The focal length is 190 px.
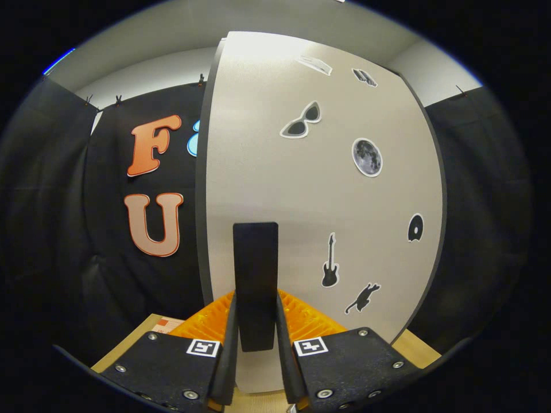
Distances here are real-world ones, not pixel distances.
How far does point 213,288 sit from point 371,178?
7.67 inches

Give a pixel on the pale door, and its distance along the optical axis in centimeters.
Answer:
(287, 190), 16.1 centimeters

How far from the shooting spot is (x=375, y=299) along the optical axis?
0.178 meters

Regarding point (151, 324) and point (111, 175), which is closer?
point (151, 324)

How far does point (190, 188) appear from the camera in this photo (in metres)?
0.639

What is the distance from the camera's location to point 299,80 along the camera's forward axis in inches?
6.48

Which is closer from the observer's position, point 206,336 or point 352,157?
point 206,336

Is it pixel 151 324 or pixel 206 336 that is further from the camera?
pixel 151 324

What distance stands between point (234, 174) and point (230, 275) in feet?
0.322

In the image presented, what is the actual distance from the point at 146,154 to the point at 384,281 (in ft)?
2.888

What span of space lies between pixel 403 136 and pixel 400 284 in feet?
0.713

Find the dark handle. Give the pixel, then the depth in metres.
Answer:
(256,275), 0.118 metres

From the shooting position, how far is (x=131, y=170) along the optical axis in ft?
2.028

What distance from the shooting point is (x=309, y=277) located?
0.531 feet

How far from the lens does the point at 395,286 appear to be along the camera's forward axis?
0.598ft

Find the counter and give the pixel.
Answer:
[414,347]

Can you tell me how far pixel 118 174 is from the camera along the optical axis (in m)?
0.610

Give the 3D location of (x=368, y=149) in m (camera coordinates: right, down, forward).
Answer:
(0.100, -0.070, 0.176)

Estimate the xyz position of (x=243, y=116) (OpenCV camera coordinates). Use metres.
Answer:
(-0.028, -0.097, 0.155)

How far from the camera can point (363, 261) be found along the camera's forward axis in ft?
0.574
